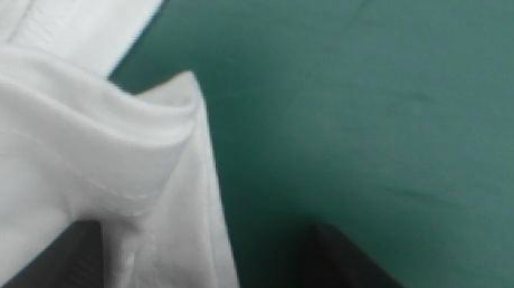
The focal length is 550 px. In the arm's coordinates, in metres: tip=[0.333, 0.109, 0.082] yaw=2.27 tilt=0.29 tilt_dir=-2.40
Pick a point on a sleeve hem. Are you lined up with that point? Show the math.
Sleeve hem: pixel (175, 198)
Where the gripper would land: (202, 261)
Offset right in the picture ~ -0.006 m
Offset up in the picture ~ 0.014 m
Picture right, in the arm's axes = (cos(yaw), sin(yaw)) = (cos(2.27), sin(2.27)) = (-0.644, 0.765)
Picture up, in the arm's axes = (-sin(yaw), cos(yaw)) = (-0.765, -0.644)
Move = offset right * picture right + offset up * picture up = -0.006 * (-0.644, 0.765) + 0.014 * (-0.765, -0.644) = (-0.007, -0.014) m
New position = tip + move = (0.333, 0.109) + (-0.007, -0.014) = (0.326, 0.095) m
Length of the move = sqrt((-0.007)**2 + (-0.014)**2) = 0.016 m
Lined up (within 0.02 m)? 0.016 < 0.02, so yes
